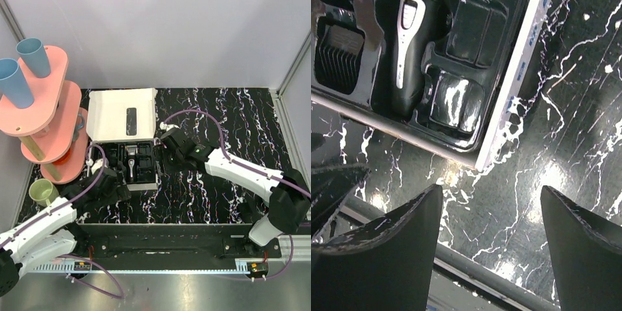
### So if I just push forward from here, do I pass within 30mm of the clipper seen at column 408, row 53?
No.

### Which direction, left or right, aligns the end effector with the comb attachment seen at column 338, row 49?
Left.

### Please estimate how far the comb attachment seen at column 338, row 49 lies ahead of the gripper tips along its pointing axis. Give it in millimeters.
Approximately 151mm.

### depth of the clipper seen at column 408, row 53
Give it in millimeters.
Approximately 222mm.

